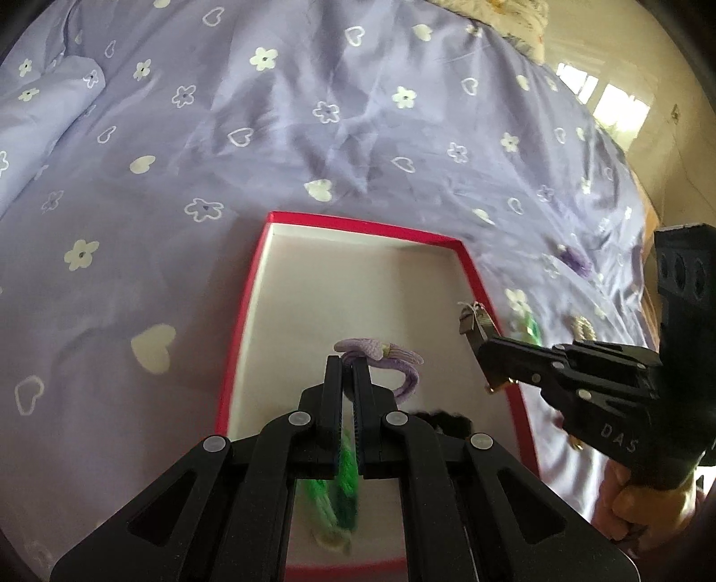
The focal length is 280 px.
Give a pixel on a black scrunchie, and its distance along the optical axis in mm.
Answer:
(448, 421), 166 mm

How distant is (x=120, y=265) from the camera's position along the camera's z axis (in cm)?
18.5

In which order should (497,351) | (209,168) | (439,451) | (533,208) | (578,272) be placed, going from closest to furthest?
(439,451) → (497,351) → (209,168) → (578,272) → (533,208)

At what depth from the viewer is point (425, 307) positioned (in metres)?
0.250

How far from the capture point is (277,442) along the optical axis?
0.222 feet

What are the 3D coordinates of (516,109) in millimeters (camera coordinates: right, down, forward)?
(345, -374, 384)

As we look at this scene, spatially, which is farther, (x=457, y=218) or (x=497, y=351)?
(x=457, y=218)

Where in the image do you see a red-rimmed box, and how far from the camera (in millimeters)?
[251,291], 202 millimeters

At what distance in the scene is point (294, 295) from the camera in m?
0.229

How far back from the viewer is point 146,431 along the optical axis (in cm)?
12.4

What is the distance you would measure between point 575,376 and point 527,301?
0.237 metres

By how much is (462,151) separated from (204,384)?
0.520 metres

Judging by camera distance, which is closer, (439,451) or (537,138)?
(439,451)

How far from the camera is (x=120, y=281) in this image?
0.178 meters

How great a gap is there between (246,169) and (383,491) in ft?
1.169

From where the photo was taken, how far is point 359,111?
37.3 cm

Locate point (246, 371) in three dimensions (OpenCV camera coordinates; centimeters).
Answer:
(-6.8, 5.3, 17.8)

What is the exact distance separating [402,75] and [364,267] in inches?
14.15

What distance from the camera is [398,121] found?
392 mm

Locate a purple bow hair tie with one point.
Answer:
(389, 358)
